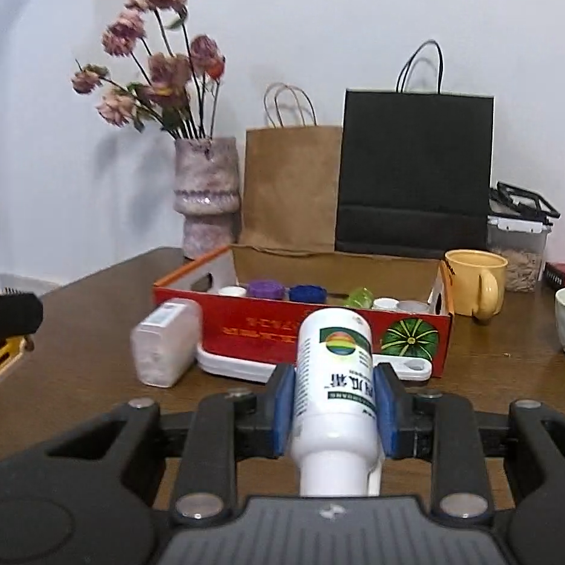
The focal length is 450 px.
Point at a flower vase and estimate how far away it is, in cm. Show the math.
Position in the image: (206, 165)
Opposite edges: (174, 198), (239, 197)
Size in pixels = sqrt((239 - 174)**2 + (198 - 197)**2) = 65 px
Physical size ~ 12.9 cm
Distance = focal length * physical size / size in pixels = 450 * 12.9 / 65 = 89.3 cm
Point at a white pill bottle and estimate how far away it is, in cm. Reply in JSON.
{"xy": [334, 446], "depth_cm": 11.3}
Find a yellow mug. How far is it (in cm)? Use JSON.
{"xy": [478, 271], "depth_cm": 60.1}
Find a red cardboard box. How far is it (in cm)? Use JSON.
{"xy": [250, 329], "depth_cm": 47.3}
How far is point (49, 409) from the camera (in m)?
0.349
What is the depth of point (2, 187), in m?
1.145
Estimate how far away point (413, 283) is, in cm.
66.1
